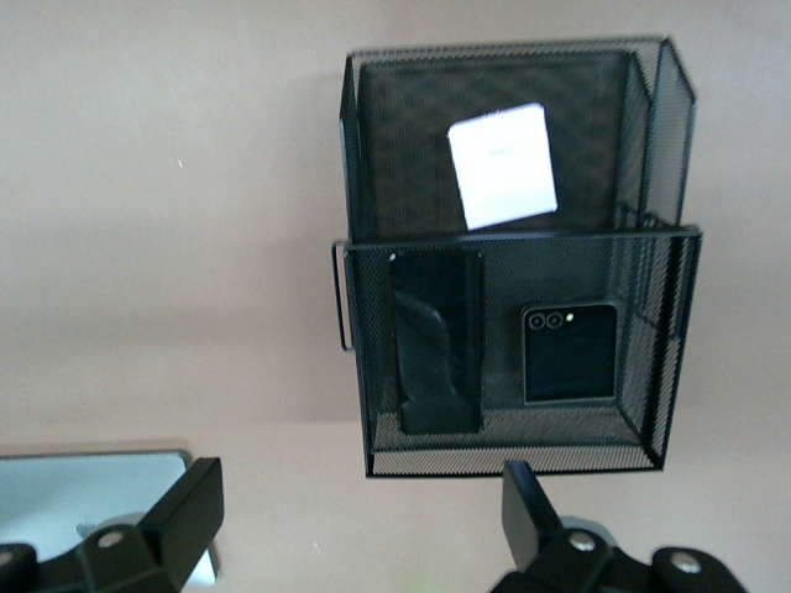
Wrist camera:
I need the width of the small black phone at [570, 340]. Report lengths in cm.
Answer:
7.1 cm
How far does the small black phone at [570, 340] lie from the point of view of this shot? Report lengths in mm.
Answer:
364 mm
